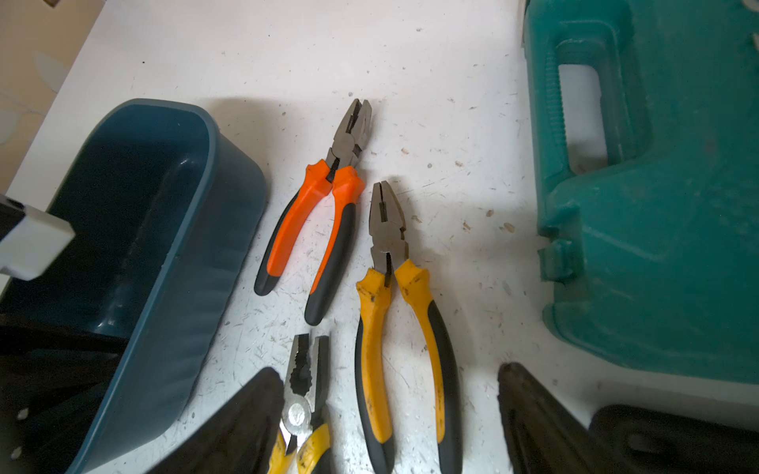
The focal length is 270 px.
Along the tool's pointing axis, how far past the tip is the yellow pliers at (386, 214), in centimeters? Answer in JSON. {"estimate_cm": 10.7}
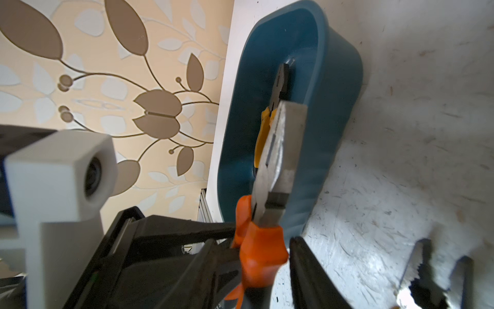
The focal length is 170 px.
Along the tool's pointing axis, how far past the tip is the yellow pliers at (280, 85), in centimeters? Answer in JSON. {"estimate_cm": 18.0}
